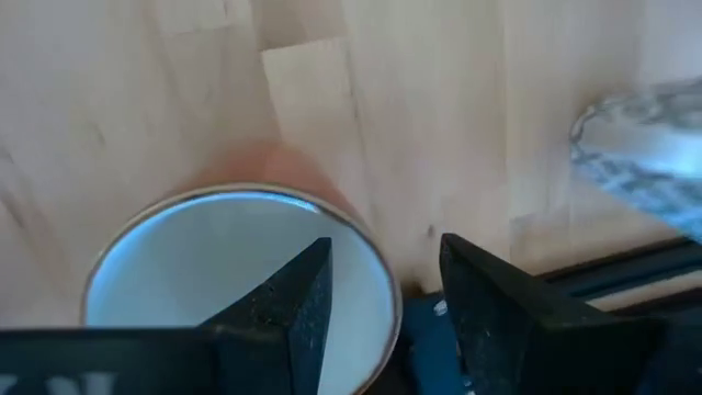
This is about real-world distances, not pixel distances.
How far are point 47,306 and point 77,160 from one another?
95 millimetres

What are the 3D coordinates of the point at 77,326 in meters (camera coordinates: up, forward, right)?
(-0.079, 0.218, -0.169)

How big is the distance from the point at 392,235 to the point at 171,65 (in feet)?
0.53

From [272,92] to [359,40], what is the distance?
56 millimetres

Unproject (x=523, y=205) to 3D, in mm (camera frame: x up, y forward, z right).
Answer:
(-5, 246, 121)

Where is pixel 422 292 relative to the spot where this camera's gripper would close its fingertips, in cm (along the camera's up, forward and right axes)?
(-4.8, 14.4, 4.1)

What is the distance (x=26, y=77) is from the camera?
176mm

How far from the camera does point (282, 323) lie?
0.06 meters

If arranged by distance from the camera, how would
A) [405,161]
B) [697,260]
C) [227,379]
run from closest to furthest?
[227,379]
[405,161]
[697,260]

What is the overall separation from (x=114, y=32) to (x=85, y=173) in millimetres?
77

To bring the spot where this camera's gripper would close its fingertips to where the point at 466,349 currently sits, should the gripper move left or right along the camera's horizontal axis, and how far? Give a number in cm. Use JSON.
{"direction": "right", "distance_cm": 1.8}

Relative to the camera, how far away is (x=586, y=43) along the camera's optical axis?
21.9 cm

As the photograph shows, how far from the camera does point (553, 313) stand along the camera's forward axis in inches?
2.49

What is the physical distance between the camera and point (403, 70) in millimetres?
206

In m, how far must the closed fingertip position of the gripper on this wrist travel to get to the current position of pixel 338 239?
0.02

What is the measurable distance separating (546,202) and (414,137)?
11.1 centimetres

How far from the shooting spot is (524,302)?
6.7cm

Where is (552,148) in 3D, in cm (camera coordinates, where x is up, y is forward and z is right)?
(3.4, 23.7, 13.6)

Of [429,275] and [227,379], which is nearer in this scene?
[227,379]

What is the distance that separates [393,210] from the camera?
0.23 m

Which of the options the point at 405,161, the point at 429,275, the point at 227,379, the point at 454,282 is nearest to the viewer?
the point at 227,379

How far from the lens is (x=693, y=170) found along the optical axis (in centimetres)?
15.3

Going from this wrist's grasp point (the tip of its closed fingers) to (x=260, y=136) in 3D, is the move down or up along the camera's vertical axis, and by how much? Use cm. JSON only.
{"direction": "up", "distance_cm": 5.4}

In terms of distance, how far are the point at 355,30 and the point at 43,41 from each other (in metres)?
0.16

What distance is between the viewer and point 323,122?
0.21 meters

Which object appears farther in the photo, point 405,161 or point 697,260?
point 697,260

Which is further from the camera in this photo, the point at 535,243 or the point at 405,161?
the point at 535,243
